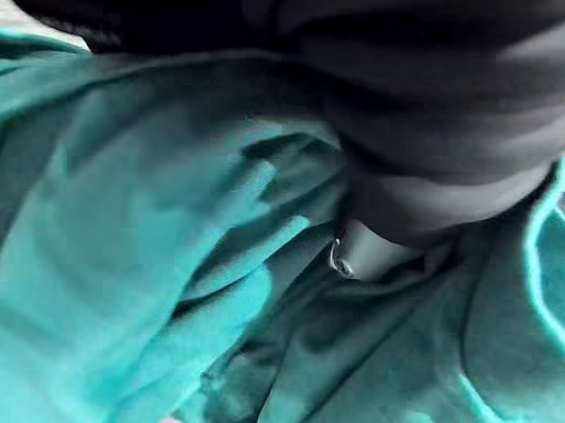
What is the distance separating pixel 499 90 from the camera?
0.059m

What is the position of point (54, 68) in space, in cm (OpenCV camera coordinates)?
(-5.9, -3.7, 9.0)

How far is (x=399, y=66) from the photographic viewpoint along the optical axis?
0.204 feet

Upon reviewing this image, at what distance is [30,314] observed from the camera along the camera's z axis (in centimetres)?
10.3

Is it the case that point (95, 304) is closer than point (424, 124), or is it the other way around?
point (424, 124)

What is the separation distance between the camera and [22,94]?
0.287 feet

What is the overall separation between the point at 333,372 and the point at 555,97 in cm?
8.0

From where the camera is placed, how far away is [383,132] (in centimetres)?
6.8

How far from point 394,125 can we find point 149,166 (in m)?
0.059

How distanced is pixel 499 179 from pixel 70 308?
0.393 ft

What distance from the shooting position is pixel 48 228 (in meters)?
0.096

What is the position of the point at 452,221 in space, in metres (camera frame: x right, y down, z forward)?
(0.044, 0.003, 0.085)

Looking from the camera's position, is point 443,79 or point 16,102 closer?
point 443,79

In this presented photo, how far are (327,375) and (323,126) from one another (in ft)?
0.221

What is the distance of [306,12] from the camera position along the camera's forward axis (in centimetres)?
6.9

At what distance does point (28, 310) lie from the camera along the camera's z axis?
0.336 ft

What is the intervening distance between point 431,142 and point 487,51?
17mm

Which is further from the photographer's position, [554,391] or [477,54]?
[554,391]

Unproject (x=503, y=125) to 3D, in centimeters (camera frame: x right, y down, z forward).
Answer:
(4.2, -1.7, 6.5)

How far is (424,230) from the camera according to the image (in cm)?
8.7
